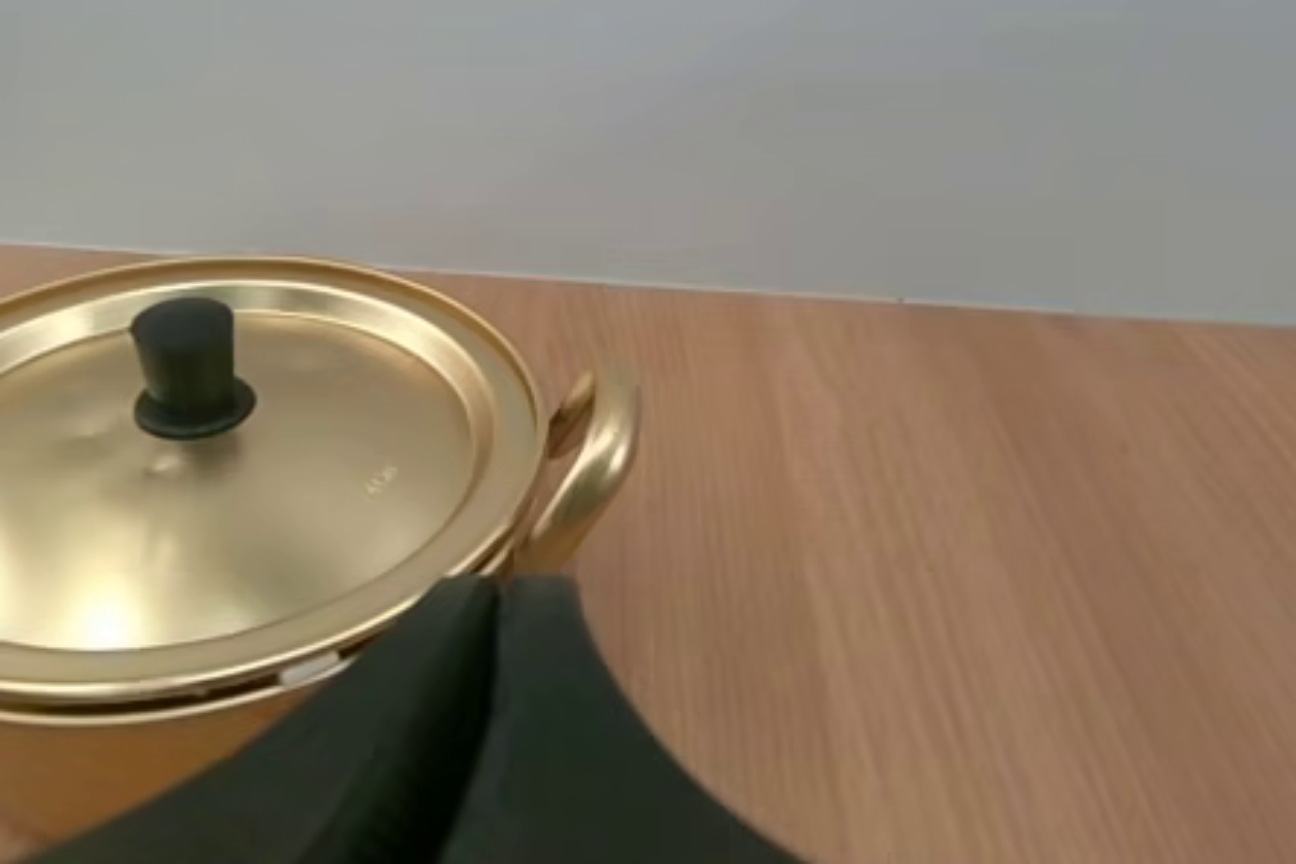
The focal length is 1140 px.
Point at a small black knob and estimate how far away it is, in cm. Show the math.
Pixel: (194, 395)
Edge pixels: (188, 298), (197, 435)
Apparent size = sqrt((197 - 188)^2 + (435 - 298)^2) = 137 px
Physical size ≈ 3.0 cm
Depth = focal length * physical size / apparent size = 1140 * 3.0 / 137 = 25.0 cm
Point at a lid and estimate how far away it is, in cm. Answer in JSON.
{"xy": [170, 477], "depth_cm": 23.3}
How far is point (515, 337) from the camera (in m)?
0.458
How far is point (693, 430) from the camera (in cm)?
41.0
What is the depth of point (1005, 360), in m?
0.467
